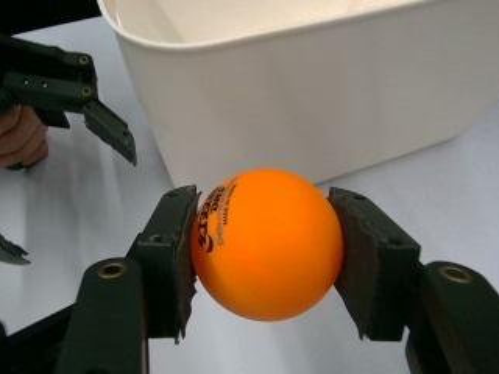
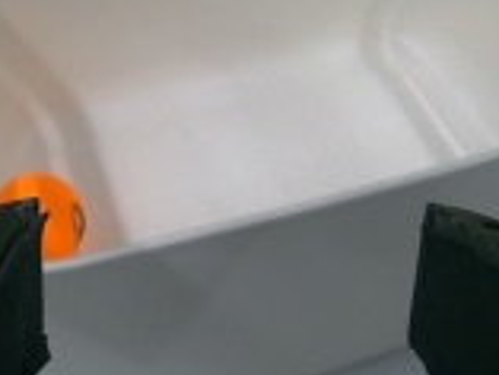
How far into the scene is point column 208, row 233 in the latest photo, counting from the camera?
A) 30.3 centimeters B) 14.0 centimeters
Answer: B
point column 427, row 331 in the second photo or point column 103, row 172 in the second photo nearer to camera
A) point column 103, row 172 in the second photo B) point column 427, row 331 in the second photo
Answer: B
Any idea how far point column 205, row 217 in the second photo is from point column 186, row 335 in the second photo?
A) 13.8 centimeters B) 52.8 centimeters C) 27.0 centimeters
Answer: A
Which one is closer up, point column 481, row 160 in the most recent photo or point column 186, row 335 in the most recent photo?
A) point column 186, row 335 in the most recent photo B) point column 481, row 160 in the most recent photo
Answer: B
